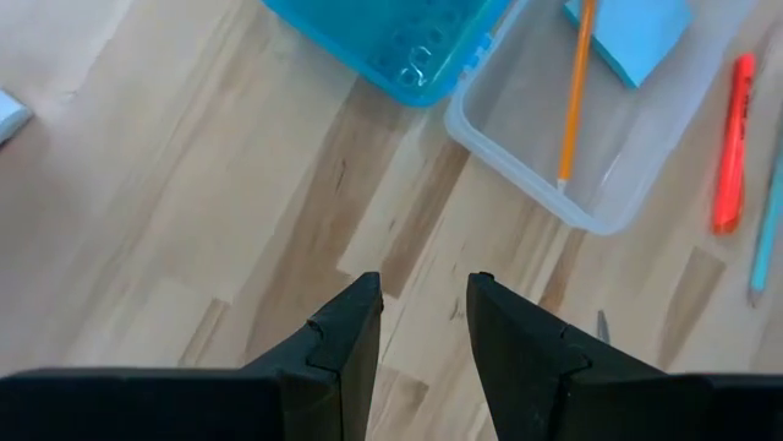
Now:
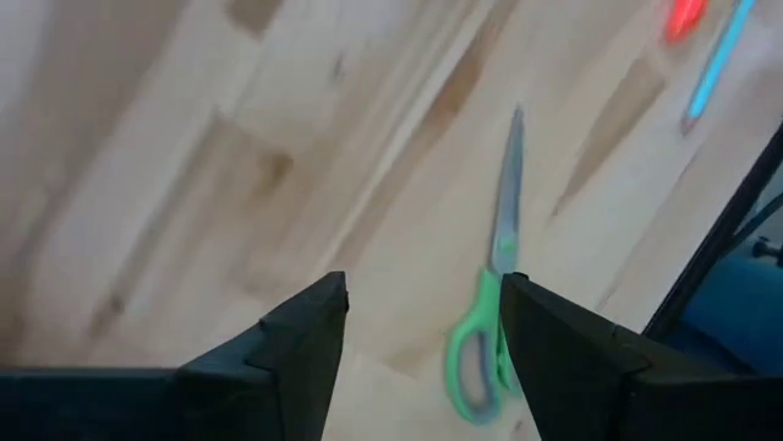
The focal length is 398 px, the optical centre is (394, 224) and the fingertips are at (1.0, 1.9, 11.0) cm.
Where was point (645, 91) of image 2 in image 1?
[709, 271]
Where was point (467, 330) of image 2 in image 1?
out of view
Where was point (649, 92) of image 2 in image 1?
[713, 271]
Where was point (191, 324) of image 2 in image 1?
out of view
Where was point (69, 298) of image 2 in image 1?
out of view
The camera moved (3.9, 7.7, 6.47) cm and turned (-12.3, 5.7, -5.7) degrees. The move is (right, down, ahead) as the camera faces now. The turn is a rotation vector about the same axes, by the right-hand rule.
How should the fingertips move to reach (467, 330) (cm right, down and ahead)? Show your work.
Match in image 1: out of view, so can't triangulate
Estimated depth ≈ 24.7 cm
Right of the camera = (x − centre x) × depth / focal length = (467 − 394) × 24.7 / 398 = 4.5 cm
Down from the camera = (y − centre y) × depth / focal length = (330 − 224) × 24.7 / 398 = 6.6 cm
Offset = (right, down, depth) − fingertips = (4.5, 6.6, 24.7) − (1.0, 1.9, 11.0) = (3.5, 4.7, 13.7) cm
Between the fingers? no
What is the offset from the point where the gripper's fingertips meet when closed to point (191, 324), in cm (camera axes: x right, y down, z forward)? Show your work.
Match in image 1: out of view, so can't triangulate
Estimated depth ≈ 20.3 cm
Right of the camera = (x − centre x) × depth / focal length = (191 − 394) × 20.3 / 398 = -10.4 cm
Down from the camera = (y − centre y) × depth / focal length = (324 − 224) × 20.3 / 398 = 5.1 cm
Offset = (right, down, depth) − fingertips = (-10.4, 5.1, 20.3) − (1.0, 1.9, 11.0) = (-11.4, 3.2, 9.3) cm
Between the fingers? no
